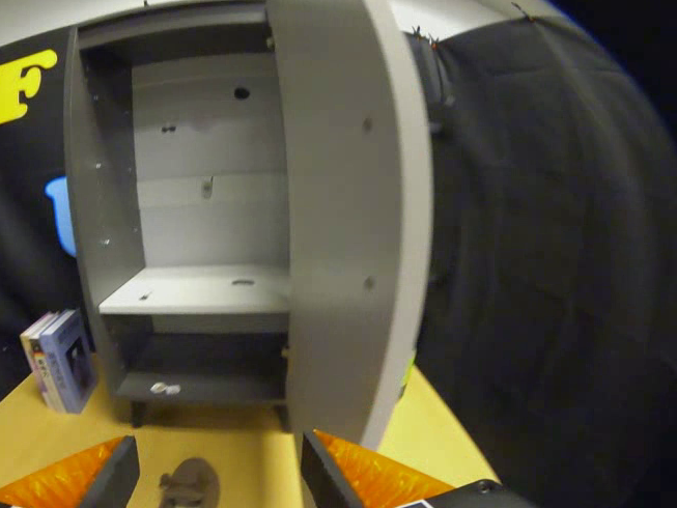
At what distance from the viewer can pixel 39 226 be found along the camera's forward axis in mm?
683

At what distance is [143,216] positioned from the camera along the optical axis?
0.685 m

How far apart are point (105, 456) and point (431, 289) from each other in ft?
4.056

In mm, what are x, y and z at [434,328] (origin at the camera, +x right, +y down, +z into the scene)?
(373, 293, 1213)

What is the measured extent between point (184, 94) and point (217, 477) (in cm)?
89.3

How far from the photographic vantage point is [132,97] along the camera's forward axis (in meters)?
0.606

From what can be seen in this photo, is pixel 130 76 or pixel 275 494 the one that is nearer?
pixel 275 494

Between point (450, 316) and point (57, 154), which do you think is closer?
point (57, 154)

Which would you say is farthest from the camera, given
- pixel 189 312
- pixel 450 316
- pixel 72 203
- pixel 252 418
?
pixel 450 316

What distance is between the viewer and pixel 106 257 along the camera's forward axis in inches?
19.66

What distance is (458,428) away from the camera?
644 millimetres

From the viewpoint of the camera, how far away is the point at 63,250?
730mm

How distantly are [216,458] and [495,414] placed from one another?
86.7cm

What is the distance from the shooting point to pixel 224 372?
0.621m

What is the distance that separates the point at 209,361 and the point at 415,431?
0.490 meters

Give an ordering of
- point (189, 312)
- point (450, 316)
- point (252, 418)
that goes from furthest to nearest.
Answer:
point (450, 316) → point (252, 418) → point (189, 312)

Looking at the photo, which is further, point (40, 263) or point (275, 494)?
point (40, 263)

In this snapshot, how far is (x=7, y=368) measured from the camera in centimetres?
65.1

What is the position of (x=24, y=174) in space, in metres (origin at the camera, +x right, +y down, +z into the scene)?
(-0.835, -0.309, 0.631)

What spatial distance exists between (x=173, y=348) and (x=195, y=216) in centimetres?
36.1

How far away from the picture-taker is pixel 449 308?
116.6cm

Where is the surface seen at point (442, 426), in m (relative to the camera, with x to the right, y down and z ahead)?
(0.267, 0.413, 0.651)

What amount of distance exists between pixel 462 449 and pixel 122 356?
753mm
